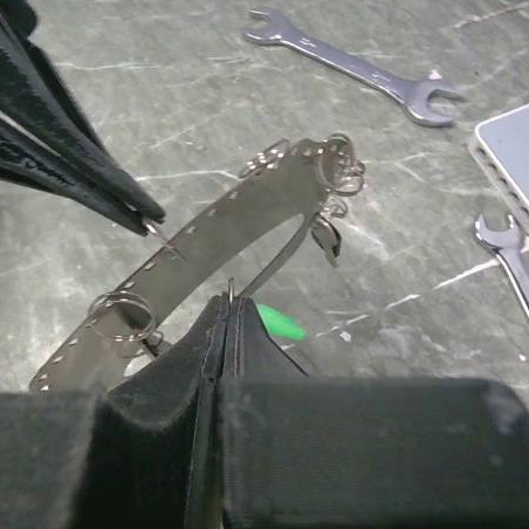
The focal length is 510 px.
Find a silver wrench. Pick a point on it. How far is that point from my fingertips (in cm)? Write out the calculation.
Where the fingertips would meet: at (234, 309), depth ≈ 14.9 cm
Silver wrench: at (411, 93), depth ≈ 44.8 cm
Forward = object depth - fingertip depth = 44.8 - 14.9 = 29.9 cm
Right of the fingertips ≈ 14.5 cm
Down from the fingertips ≈ -15.4 cm
Total distance = √(forward² + right² + down²) = √(29.9² + 14.5² + (-15.4)²) = 36.6 cm
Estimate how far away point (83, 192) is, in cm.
14.7
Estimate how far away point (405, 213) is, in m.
0.405
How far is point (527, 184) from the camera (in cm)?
38.3
